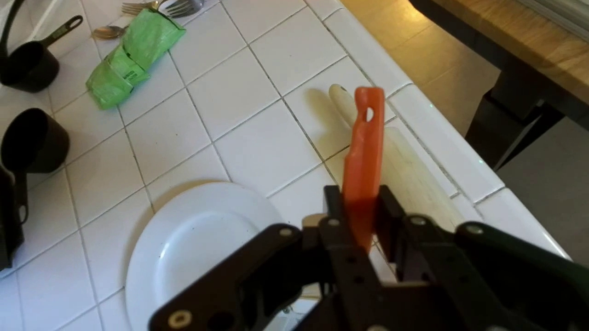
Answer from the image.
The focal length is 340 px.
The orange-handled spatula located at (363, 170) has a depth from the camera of 158 millimetres.
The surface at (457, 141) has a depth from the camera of 370 millimetres.
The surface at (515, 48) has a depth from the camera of 514 millimetres.
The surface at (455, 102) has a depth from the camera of 1444 millimetres.
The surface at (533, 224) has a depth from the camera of 326 millimetres.
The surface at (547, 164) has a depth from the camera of 1186 millimetres.
